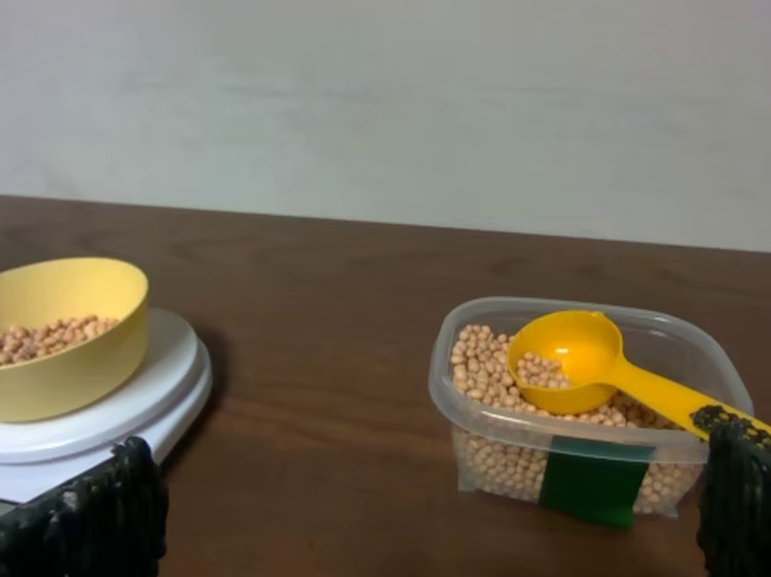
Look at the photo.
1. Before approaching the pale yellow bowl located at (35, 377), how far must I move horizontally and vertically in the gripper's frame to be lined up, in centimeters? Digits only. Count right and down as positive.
-18.8, 7.2
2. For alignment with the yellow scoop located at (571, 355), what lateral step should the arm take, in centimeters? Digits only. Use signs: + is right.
8.8
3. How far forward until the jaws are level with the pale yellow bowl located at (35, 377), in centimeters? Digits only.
14.8
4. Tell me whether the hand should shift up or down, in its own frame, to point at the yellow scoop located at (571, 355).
down
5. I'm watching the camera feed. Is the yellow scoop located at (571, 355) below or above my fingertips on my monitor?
above
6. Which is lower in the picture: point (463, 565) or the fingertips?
point (463, 565)
